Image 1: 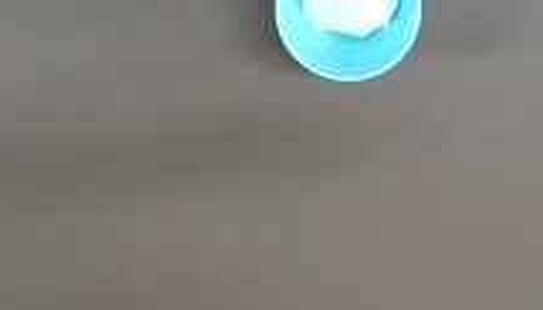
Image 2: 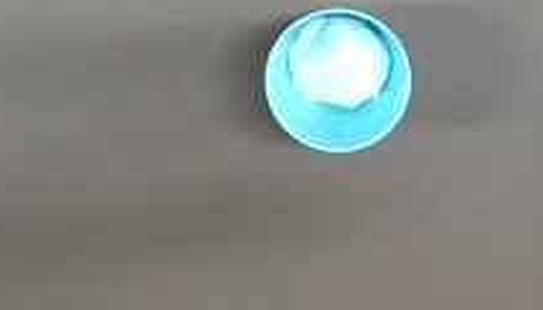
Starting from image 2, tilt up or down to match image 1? down
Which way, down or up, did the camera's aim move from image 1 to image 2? up
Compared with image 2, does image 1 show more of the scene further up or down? down
